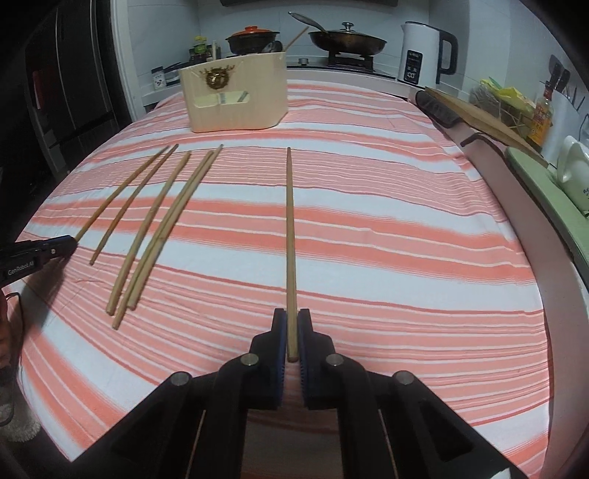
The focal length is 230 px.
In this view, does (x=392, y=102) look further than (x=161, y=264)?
Yes

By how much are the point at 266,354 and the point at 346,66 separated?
3.187ft

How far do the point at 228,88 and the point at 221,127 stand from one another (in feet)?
0.237

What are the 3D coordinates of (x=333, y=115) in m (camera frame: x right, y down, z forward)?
(0.077, -0.252, 0.348)

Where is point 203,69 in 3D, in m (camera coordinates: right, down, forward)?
(-0.129, -0.274, 0.233)

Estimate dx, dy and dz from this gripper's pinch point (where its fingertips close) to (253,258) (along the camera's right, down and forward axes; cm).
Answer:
(-2.7, -3.4, 2.8)

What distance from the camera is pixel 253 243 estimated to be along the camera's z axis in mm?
165

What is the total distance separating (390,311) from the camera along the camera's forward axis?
0.127 meters

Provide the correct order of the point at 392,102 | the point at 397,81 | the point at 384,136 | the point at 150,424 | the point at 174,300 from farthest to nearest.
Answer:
the point at 397,81, the point at 392,102, the point at 384,136, the point at 174,300, the point at 150,424

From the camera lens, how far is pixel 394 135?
29.0 cm

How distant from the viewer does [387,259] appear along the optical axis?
0.152m

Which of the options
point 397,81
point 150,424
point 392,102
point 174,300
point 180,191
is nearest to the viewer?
point 150,424

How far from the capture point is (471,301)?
4.88 inches

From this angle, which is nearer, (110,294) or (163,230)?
(110,294)

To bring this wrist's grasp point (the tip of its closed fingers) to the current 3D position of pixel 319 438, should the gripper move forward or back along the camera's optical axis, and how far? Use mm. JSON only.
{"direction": "back", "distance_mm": 46}

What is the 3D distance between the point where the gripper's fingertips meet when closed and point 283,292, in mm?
18

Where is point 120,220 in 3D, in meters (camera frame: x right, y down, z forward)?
(-0.185, -0.037, 0.193)

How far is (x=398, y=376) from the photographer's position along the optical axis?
0.205ft

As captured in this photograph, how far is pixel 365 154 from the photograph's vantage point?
249 millimetres

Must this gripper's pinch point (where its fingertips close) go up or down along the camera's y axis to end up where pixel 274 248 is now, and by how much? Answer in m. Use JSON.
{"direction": "up", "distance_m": 0.041}

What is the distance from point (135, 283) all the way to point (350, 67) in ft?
3.121

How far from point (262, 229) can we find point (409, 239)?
117 mm

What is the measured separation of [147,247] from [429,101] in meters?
0.588

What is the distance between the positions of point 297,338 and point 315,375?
1.63 inches

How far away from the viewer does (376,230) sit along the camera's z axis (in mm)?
170

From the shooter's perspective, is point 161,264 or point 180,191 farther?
point 180,191

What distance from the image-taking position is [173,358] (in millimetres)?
110
